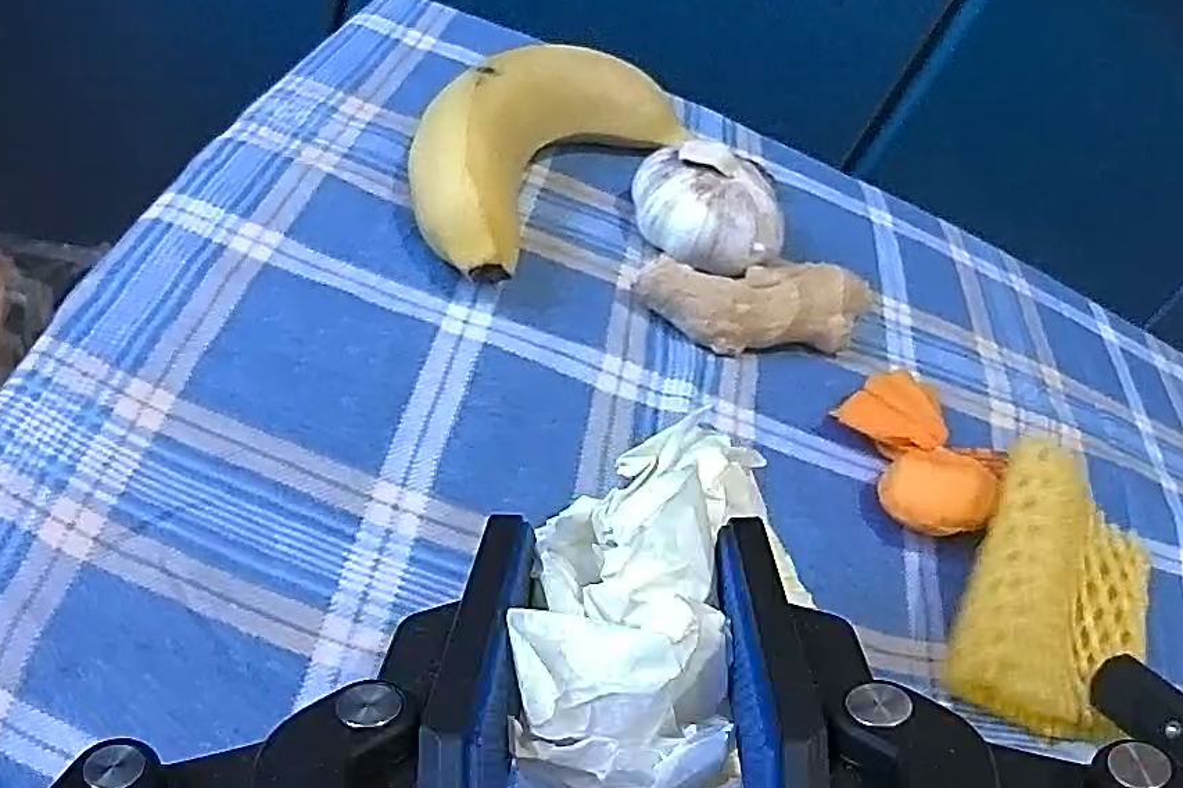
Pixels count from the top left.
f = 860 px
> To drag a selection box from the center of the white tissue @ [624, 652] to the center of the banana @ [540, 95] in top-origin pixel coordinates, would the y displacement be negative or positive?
negative
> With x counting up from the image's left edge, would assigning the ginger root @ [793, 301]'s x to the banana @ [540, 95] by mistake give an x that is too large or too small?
too large
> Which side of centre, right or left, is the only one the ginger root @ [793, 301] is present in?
right
